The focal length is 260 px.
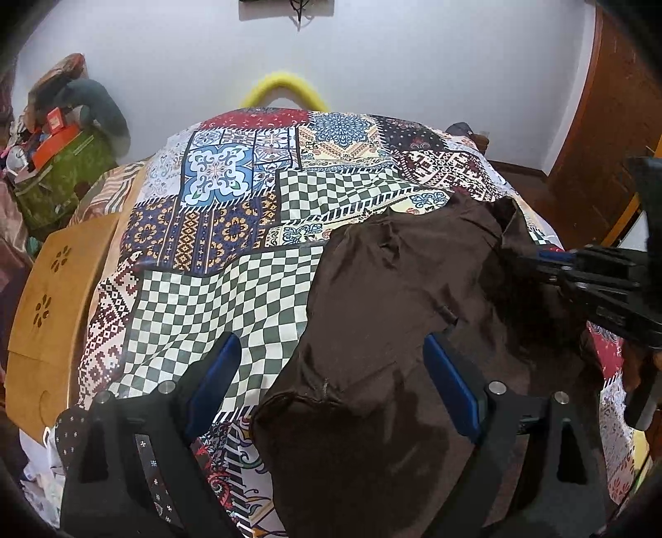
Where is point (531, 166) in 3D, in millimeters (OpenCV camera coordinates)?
(1675, -842, 1546)

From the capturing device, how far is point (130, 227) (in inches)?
12.47

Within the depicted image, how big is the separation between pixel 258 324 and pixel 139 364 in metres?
0.16

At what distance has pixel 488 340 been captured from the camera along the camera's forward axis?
17.0 centimetres

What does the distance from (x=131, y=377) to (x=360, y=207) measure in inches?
13.63

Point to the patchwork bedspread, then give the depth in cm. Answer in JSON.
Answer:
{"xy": [215, 257], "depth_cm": 33.3}

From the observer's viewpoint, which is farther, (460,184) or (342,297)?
(460,184)

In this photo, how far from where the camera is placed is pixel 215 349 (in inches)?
3.66

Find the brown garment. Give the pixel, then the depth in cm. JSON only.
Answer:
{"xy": [397, 323], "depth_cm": 18.6}

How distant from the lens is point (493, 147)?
1.39 meters

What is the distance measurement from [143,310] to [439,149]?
0.59 metres

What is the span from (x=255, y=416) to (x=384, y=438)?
0.278 ft

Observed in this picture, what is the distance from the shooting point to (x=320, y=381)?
15.8 cm

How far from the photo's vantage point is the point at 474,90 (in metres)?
1.05

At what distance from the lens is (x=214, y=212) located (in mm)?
368

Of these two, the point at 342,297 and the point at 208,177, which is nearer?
the point at 342,297

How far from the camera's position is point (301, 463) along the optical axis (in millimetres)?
126

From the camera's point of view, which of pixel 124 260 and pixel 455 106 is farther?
pixel 455 106

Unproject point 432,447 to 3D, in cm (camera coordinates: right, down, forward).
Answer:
(6.6, 12.0, 12.7)
